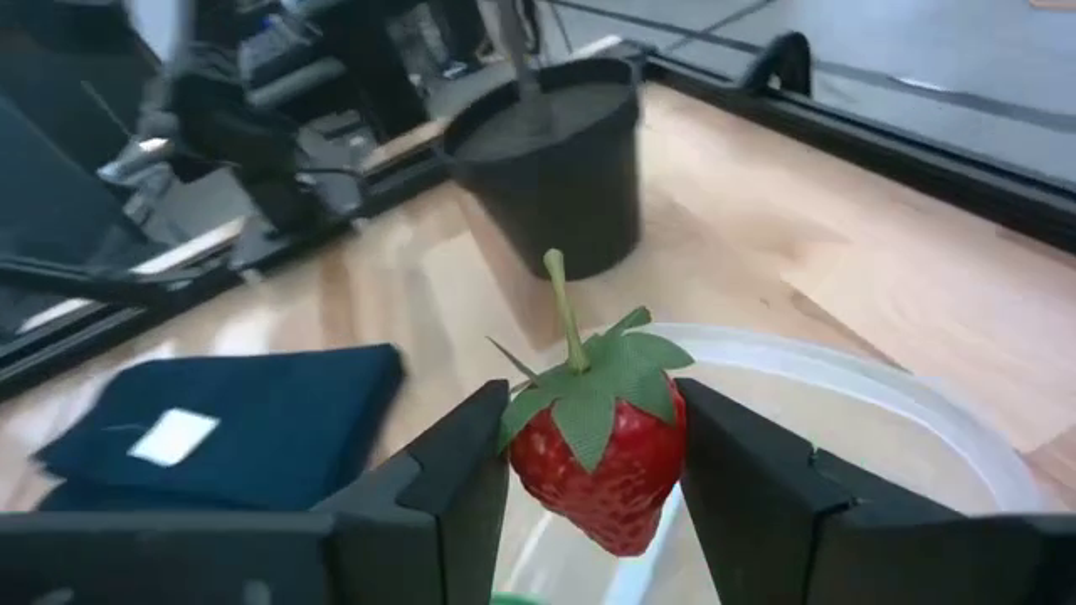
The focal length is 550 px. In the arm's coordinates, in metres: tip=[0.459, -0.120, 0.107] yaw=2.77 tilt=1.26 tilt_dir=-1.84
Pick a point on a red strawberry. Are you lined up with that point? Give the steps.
Red strawberry: pixel (597, 452)
Going straight down, the gripper lands at: (591, 398)
Gap right in the image ≈ 0.002 m
Gap up in the image ≈ -0.021 m
Image right, in the arm's axes = (cos(yaw), sin(yaw)) = (cos(2.77), sin(2.77)) = (-0.932, 0.363)
Image up, in the arm's axes = (-sin(yaw), cos(yaw)) = (-0.363, -0.932)
Move = gap right · image right + gap up · image up = 0.002 · (-0.932, 0.363) + (-0.021) · (-0.363, -0.932) = (0.006, 0.020) m
Goal = tip + move = (0.459, -0.120) + (0.006, 0.020) = (0.465, -0.100) m
Length of the move = √(0.006² + 0.020²) = 0.021 m
Lined up (within 0.02 m)? 0.021 ≥ 0.02, so no
